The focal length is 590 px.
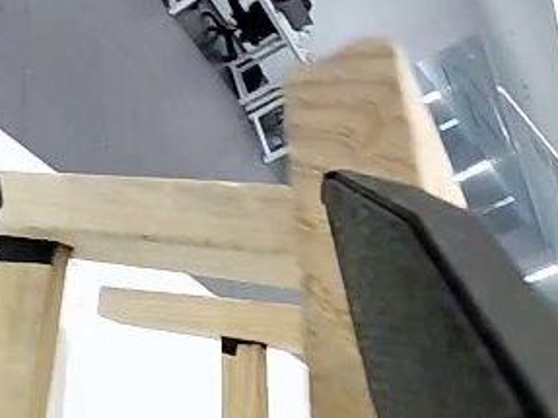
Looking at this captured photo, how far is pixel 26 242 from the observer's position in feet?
0.460

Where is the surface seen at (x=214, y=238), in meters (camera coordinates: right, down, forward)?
(-0.014, 0.006, 0.128)

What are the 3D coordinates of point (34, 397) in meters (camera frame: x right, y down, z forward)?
(-0.056, 0.043, 0.130)

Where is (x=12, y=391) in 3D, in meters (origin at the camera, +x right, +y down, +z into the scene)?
(-0.060, 0.041, 0.129)

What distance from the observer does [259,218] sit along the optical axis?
0.415 feet

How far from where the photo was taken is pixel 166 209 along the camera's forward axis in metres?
0.133

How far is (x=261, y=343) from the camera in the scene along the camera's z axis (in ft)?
0.916

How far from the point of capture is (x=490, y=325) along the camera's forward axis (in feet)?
0.195

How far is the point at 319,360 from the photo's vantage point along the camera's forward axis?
10.2cm

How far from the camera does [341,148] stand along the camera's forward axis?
12.2 cm

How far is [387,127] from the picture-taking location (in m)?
0.121

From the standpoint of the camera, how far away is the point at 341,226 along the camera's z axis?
0.299 ft
